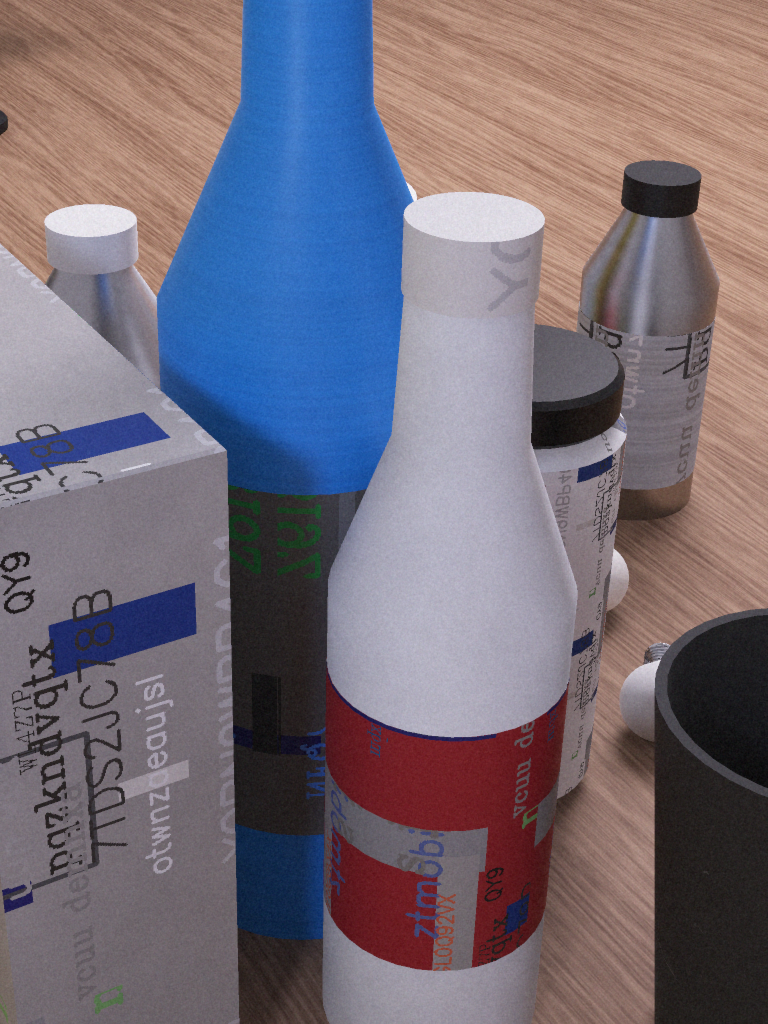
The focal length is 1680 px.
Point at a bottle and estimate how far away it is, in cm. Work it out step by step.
Pixel: (655, 330)
Opposite edges: (626, 519), (662, 161)
Size in pixels = sqrt((662 - 626)^2 + (519 - 161)^2) = 360 px
True size ≈ 14.7 cm
Distance = focal length * true size / size in pixels = 1680 * 14.7 / 360 = 68.6 cm
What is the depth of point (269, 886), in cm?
48.1
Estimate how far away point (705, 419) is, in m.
0.786
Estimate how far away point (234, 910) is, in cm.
41.0
